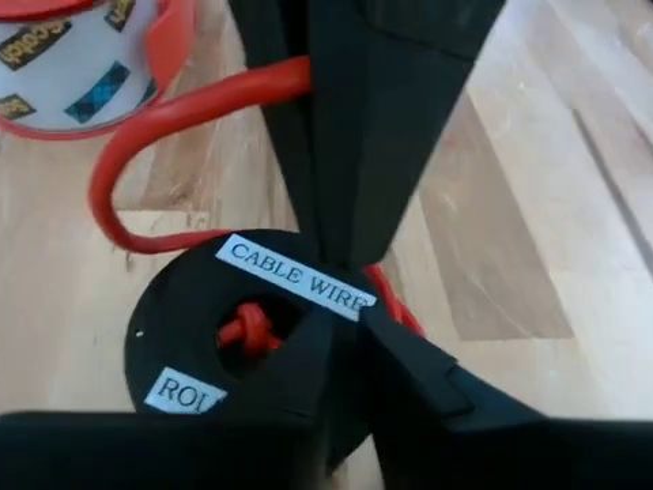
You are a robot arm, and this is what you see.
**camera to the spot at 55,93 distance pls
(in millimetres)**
Looks like 166 mm.

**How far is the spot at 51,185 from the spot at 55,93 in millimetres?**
37 mm

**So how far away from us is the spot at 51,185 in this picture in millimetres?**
It's roughly 168 mm from the lens.

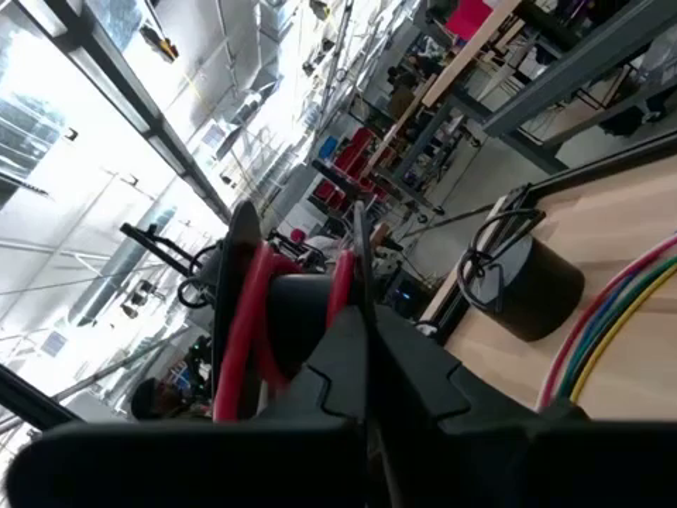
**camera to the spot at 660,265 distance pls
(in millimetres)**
Looks like 411 mm.

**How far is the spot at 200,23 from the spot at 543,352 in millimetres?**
4296 mm

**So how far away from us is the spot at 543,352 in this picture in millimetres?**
It's roughly 495 mm from the lens.

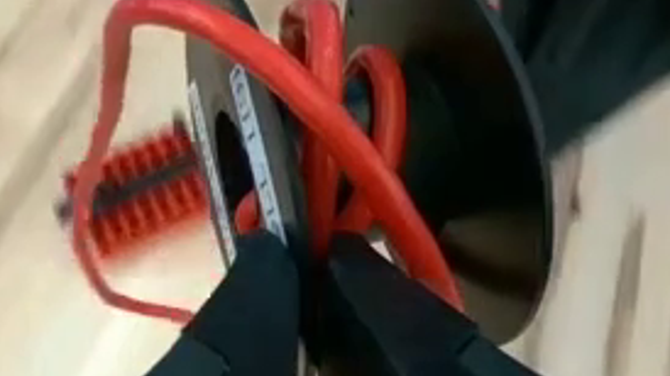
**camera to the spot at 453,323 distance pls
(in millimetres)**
Looks like 78 mm.

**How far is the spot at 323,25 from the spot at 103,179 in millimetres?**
257 mm

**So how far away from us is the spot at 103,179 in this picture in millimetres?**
It's roughly 350 mm from the lens.

